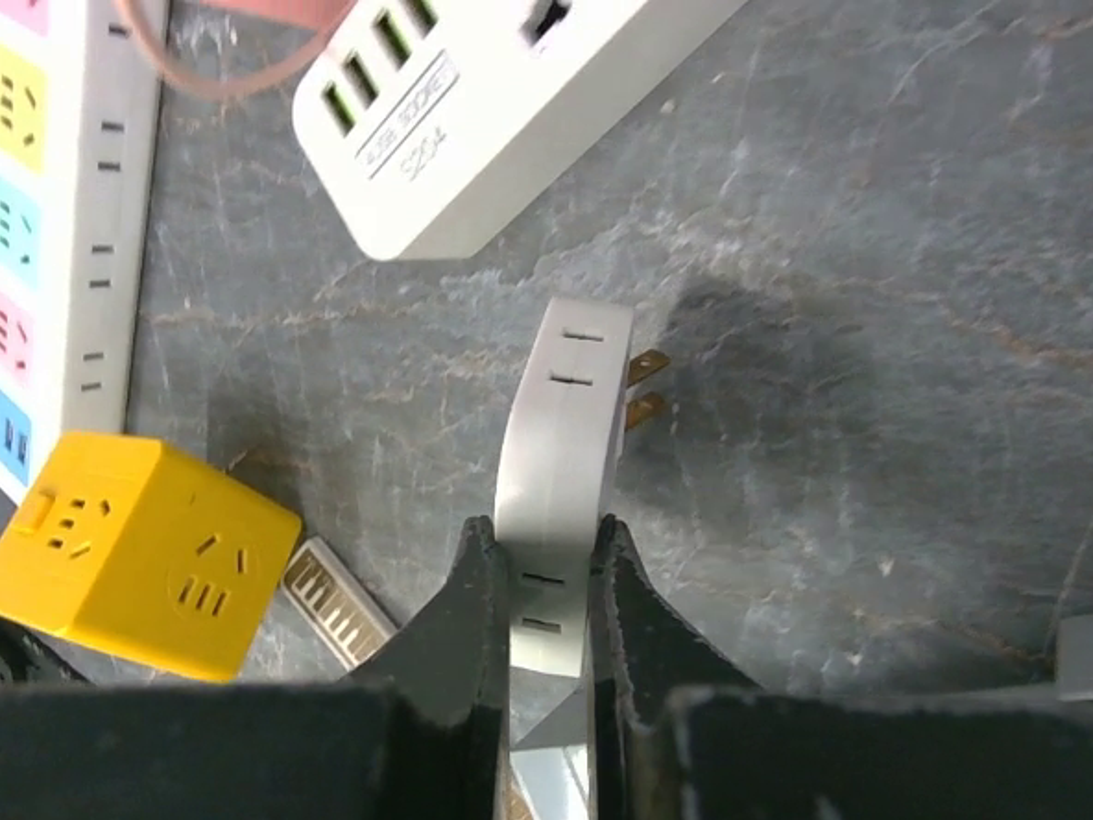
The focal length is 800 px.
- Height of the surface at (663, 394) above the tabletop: 0 millimetres
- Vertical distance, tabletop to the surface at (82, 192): 25 millimetres
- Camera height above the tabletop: 170 millimetres
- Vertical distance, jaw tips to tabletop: 52 millimetres
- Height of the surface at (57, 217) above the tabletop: 29 millimetres
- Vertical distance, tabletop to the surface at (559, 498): 69 millimetres
